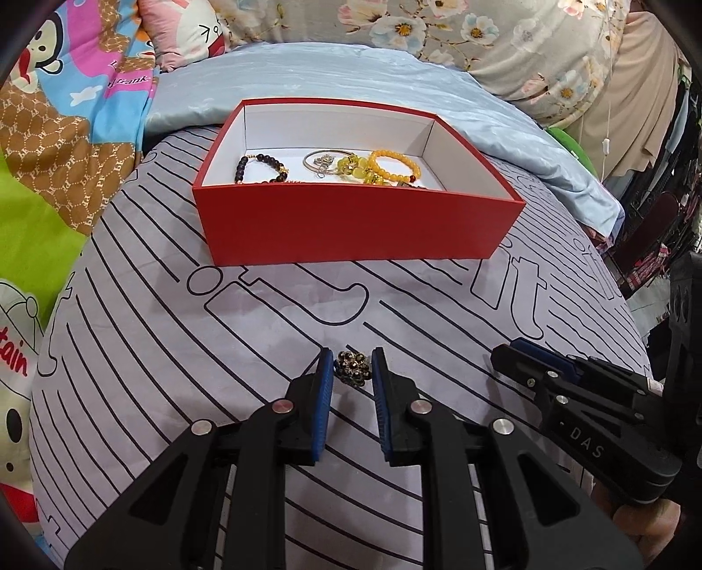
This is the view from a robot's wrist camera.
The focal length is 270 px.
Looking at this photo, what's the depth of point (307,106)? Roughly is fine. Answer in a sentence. Point (307,106) lies at roughly 244 millimeters from the camera.
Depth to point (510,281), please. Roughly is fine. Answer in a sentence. The camera depth at point (510,281) is 210 millimeters.
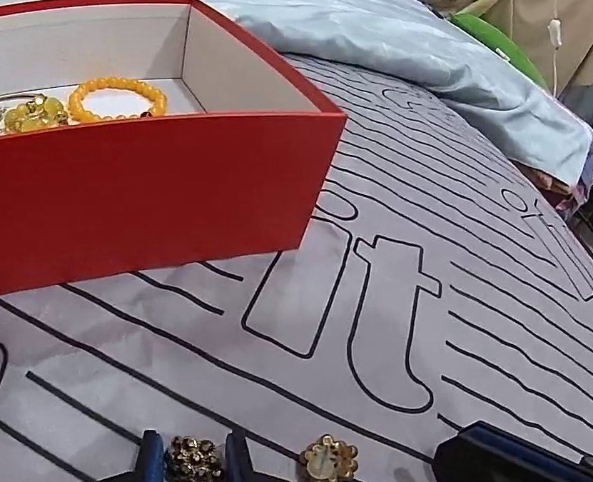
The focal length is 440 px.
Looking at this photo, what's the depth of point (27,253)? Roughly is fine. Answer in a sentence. Point (27,253) lies at roughly 125 millimeters from the camera.
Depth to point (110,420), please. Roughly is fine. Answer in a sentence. The camera depth at point (110,420) is 114 millimeters.
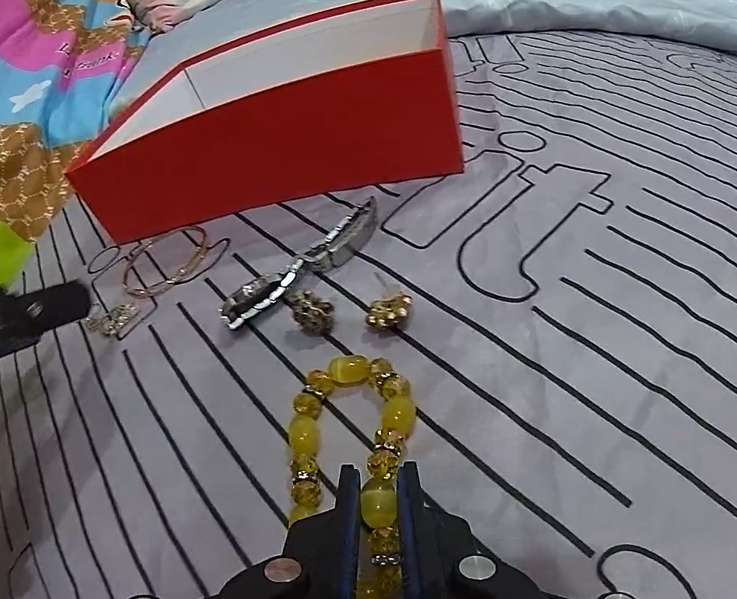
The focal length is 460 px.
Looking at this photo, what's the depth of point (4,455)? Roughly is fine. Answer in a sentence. Point (4,455) lies at roughly 187 millimeters from the camera.
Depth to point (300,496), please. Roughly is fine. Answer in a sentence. The camera depth at point (300,496) is 132 millimeters.
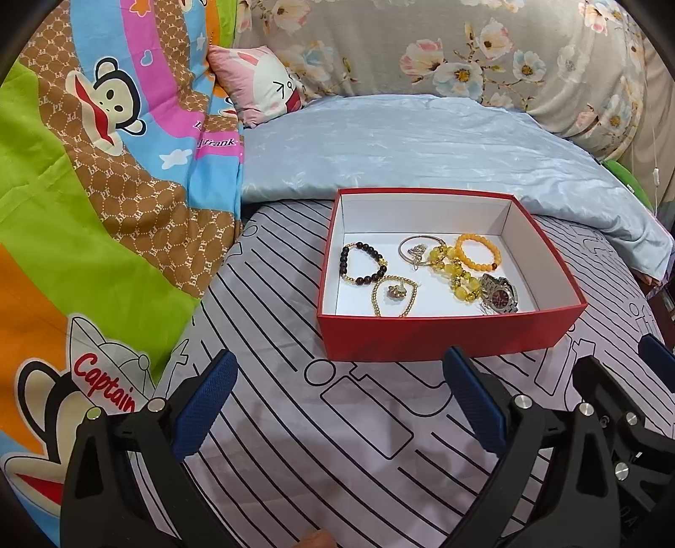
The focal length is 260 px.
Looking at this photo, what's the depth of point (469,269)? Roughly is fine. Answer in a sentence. Point (469,269) lies at roughly 270 millimeters from the camera.
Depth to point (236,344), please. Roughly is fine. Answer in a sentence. The camera depth at point (236,344) is 225 millimeters.
